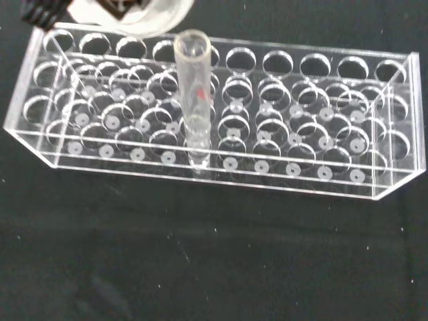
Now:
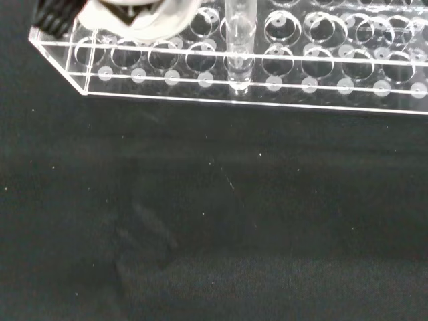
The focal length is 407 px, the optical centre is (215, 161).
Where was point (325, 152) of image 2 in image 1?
[274, 229]
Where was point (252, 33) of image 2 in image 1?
[207, 130]
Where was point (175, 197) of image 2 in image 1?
[134, 269]
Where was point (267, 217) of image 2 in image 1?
[219, 291]
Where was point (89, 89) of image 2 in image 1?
[59, 164]
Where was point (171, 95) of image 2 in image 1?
[136, 171]
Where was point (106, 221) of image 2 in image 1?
[66, 292]
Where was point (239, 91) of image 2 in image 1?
[198, 169]
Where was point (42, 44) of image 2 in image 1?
[16, 132]
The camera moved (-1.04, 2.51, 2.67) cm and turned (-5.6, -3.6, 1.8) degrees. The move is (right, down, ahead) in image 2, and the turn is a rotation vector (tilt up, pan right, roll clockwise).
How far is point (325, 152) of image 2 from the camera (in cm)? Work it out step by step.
Same point in image 1: (274, 229)
Lens distortion: small
Corrected for the turn = (274, 229) rotated by (5.6, 3.6, -1.8) degrees = (301, 187)
Parallax in y = 187 − 152 = 35 px
Pixels from centre = 187 − 161 = 26 px
Depth = (focal length × move down − pixels from centre × move ahead) / parallax = (407 × 2.51 − 26 × 2.67) / 35 = (1021.57 − 69.42) / 35 = 952.15 / 35 = 27.2 cm
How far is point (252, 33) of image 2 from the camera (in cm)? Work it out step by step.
Same point in image 1: (207, 130)
Lens distortion: small
Corrected for the turn = (207, 130) rotated by (5.6, 3.6, -1.8) degrees = (231, 89)
Parallax in y = 89 − 33 = 56 px
Pixels from centre = 89 − 161 = -72 px
Depth = (focal length × move down − pixels from centre × move ahead) / parallax = (407 × 2.51 − (-72) × 2.67) / 56 = (1021.57 − (-192.24)) / 56 = 1213.81 / 56 = 21.7 cm
